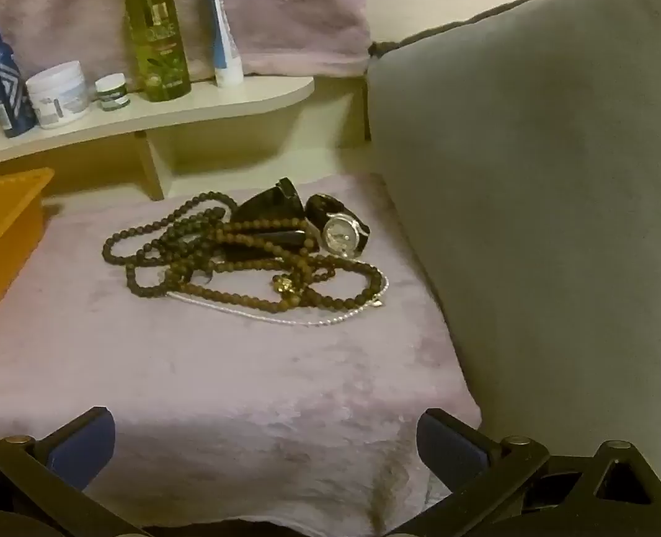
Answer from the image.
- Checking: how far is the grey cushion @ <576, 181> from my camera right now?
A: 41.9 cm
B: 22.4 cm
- B
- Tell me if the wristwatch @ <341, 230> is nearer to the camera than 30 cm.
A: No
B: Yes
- A
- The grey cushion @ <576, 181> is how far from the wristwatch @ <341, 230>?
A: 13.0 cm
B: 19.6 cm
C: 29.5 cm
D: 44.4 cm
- B
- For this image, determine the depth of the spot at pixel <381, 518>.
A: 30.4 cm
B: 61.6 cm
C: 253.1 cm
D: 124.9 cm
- A
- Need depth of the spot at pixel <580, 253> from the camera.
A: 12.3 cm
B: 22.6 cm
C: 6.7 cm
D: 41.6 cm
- B
